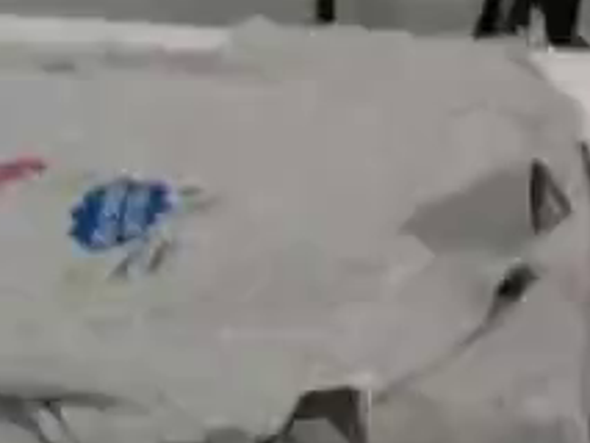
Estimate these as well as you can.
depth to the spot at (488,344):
27.2 cm
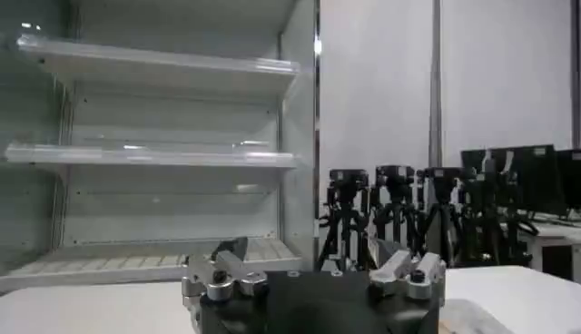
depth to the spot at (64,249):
115.2 cm
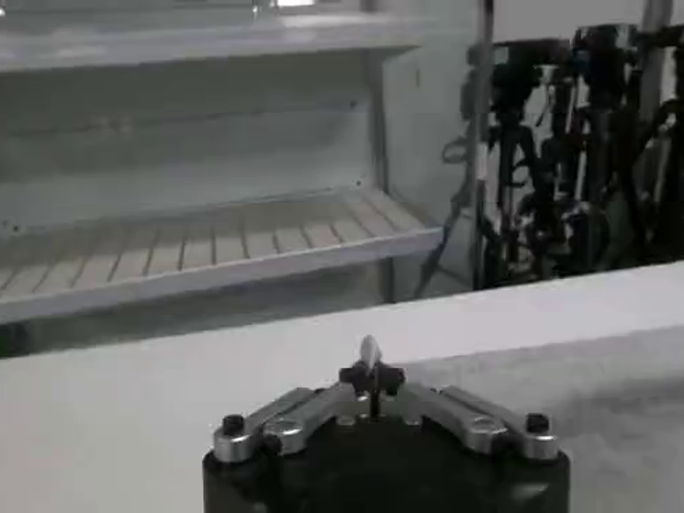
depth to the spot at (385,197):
111.5 cm
